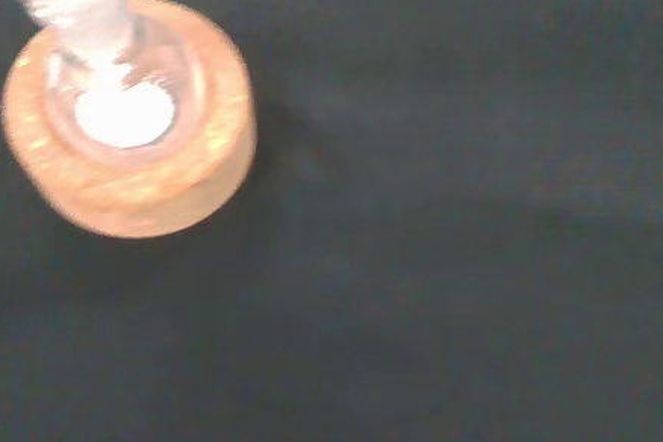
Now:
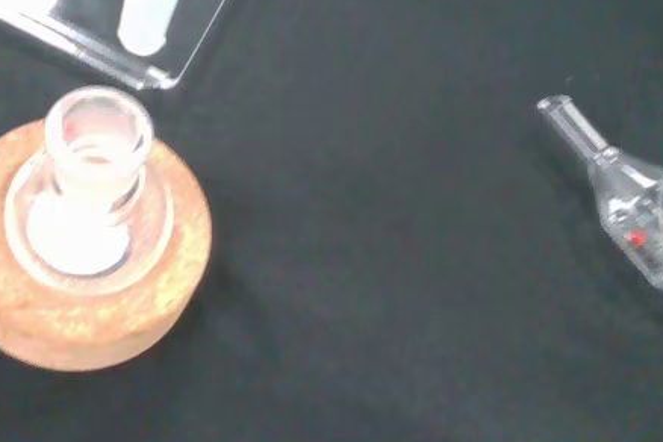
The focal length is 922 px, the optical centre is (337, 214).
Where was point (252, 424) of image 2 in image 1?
[344, 241]
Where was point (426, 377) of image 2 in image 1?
[512, 154]
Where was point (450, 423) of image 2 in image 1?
[548, 191]
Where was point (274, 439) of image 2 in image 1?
[369, 249]
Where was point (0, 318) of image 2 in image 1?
[77, 201]
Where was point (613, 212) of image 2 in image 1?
out of view
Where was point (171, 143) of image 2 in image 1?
[202, 5]
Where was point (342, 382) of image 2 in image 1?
[426, 181]
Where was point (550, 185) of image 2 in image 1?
out of view
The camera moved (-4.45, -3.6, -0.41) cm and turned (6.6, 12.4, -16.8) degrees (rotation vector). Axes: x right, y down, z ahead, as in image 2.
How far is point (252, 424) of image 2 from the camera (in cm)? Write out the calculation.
In image 1: (344, 241)
Lens distortion: small
Corrected for the turn = (344, 241) rotated by (-6.6, -12.4, 16.8) degrees = (119, 320)
Shift in x = 119 − 252 = -133 px
Pixels from centre = 119 − 337 = -218 px
Depth = (focal length × move right − pixels from centre × move ahead) / shift = (922 × (-4.45) − (-218) × (-0.41)) / (-133) = (-4102.9 − 89.38) / (-133) = -4192.28 / (-133) = 31.5 cm
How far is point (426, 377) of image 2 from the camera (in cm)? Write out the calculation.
In image 1: (512, 154)
Lens distortion: small
Corrected for the turn = (512, 154) rotated by (-6.6, -12.4, 16.8) degrees = (307, 283)
Shift in x = 307 − 426 = -119 px
Pixels from centre = 307 − 337 = -30 px
Depth = (focal length × move right − pixels from centre × move ahead) / shift = (922 × (-4.45) − (-30) × (-0.41)) / (-119) = (-4102.9 − 12.3) / (-119) = -4115.2 / (-119) = 34.6 cm
